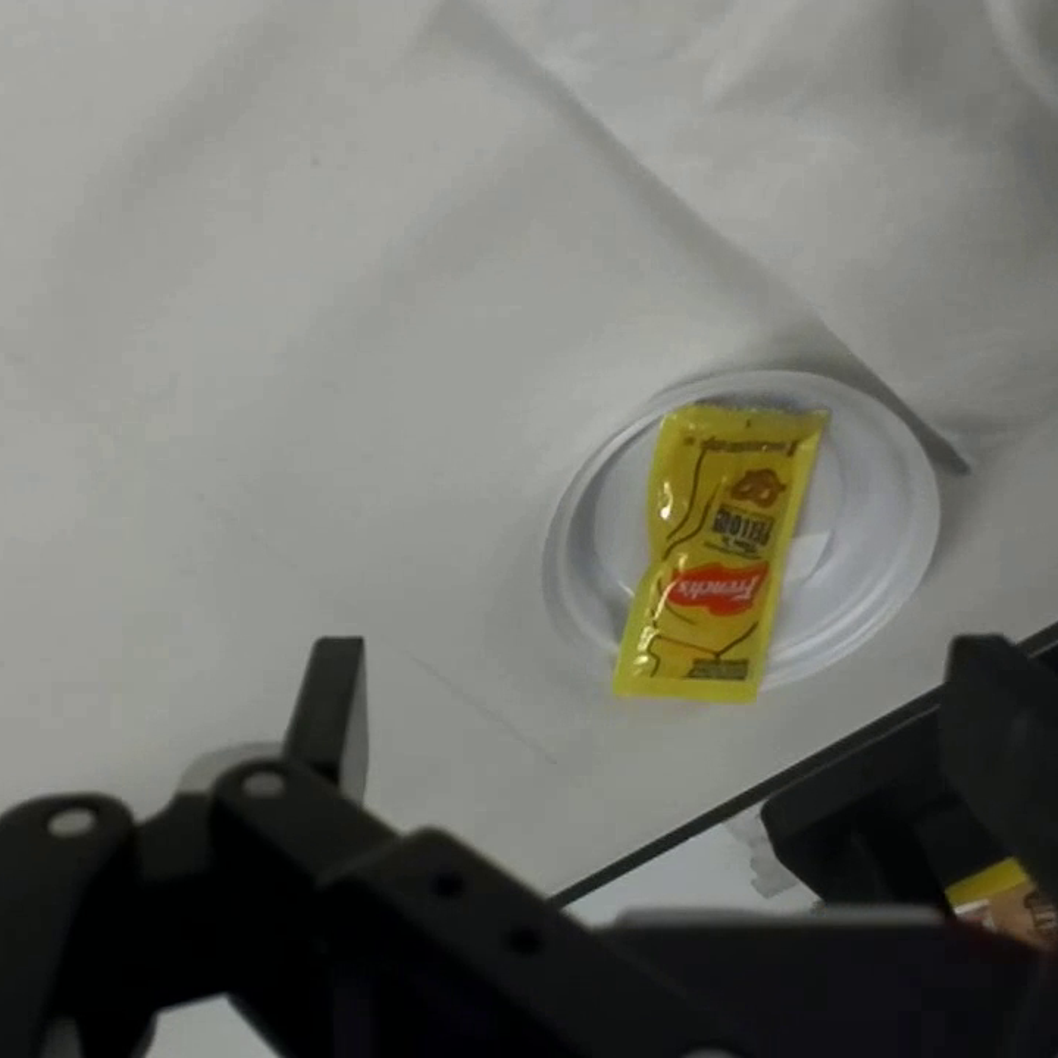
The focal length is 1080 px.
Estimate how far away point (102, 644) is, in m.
0.275
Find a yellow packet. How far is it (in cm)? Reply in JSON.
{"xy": [735, 453], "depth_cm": 24.7}
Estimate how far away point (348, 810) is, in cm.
11.2
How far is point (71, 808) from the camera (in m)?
0.108
